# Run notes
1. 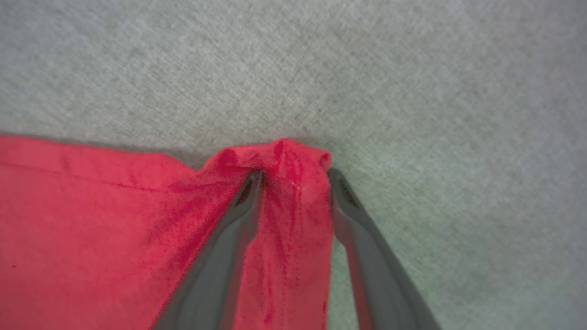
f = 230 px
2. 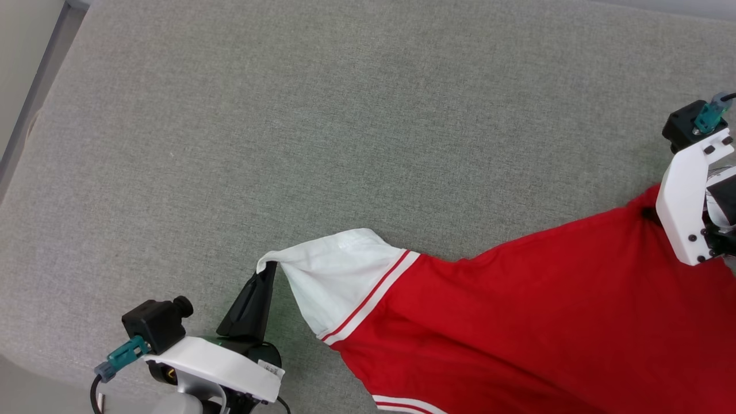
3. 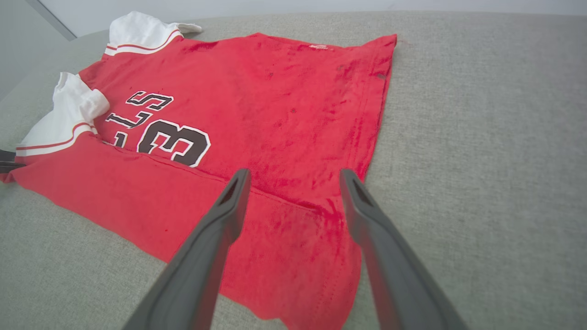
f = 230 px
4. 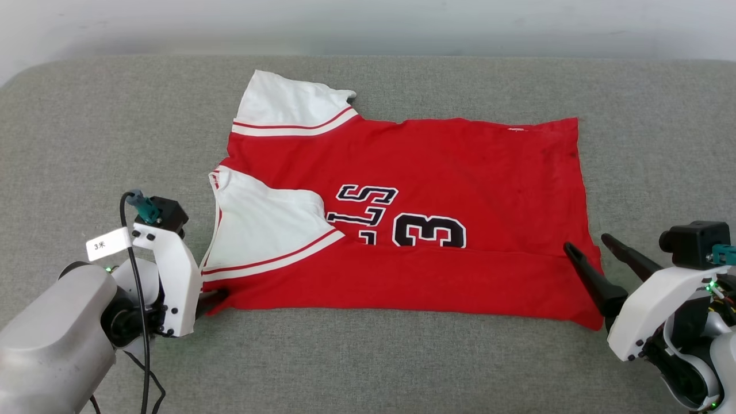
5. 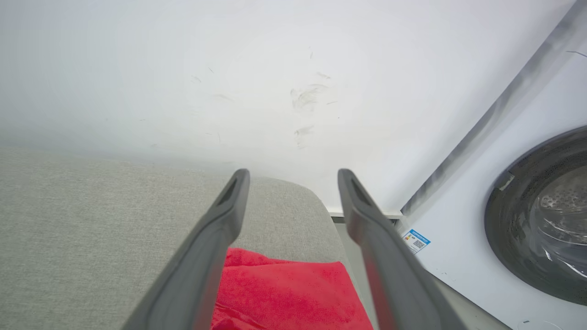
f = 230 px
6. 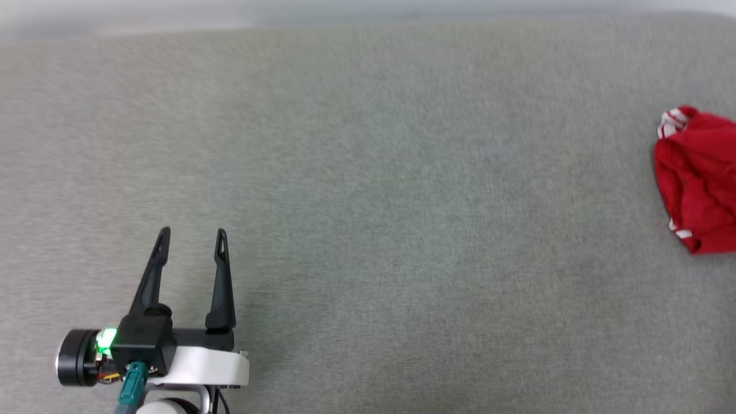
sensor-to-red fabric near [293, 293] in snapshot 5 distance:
22.5cm
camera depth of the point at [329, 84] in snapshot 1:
7.6cm
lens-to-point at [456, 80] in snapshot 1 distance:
6.6cm
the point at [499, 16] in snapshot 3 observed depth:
22.8cm
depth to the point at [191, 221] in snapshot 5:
29.2cm
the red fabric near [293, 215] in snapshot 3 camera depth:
15.6cm
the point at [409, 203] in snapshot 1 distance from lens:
7.7cm
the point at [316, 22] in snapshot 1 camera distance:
7.1cm
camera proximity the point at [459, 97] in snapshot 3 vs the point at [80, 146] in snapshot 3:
the point at [459, 97] in snapshot 3
